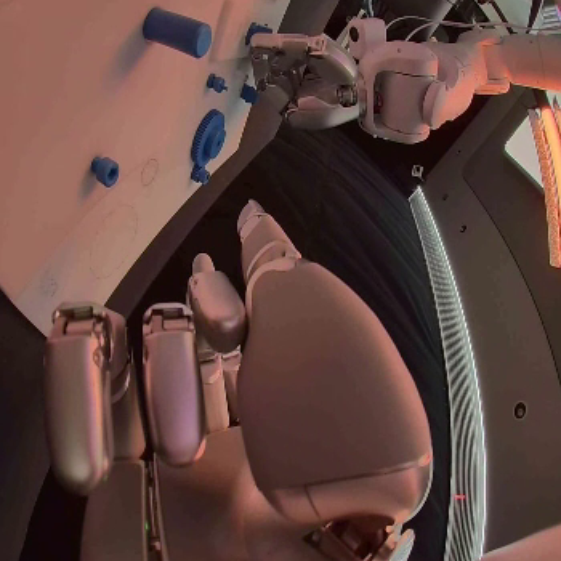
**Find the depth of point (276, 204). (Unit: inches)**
Point (276, 204) sits about 39.5 inches away.

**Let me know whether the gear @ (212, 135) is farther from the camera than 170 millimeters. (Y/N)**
Y.

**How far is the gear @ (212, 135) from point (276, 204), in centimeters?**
I'd say 78.4 centimeters.

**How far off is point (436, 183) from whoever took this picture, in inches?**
Roughly 95.1 inches.

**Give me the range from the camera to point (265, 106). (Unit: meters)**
Looks like 0.445 meters.

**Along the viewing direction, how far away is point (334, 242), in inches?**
Looks like 45.1 inches.

